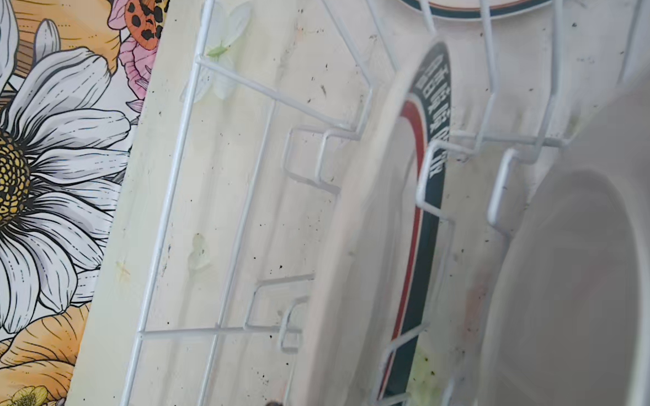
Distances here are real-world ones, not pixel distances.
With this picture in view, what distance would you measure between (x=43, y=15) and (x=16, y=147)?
12.9 cm

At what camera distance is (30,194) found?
1.263 ft

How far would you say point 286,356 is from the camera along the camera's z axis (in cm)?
27.6

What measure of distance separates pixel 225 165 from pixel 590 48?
0.268m

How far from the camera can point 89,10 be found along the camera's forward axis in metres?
0.388

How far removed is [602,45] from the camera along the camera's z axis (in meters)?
0.198

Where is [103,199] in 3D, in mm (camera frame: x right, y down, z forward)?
(-284, -4, 453)

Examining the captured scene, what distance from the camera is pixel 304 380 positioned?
0.072 meters

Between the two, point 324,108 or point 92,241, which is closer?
point 324,108

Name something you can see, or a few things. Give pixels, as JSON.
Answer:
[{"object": "upright plate", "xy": [362, 249]}]

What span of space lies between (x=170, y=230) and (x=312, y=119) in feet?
0.628

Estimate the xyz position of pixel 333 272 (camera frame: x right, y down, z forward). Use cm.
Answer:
(0.1, 1.3, 7.4)

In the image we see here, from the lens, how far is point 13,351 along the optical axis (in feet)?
1.352

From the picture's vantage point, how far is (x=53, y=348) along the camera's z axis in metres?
0.449

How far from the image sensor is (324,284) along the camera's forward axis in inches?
2.89

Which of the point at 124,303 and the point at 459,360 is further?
the point at 124,303

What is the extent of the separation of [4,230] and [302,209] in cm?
34.1

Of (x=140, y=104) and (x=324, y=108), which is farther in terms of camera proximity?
(x=140, y=104)
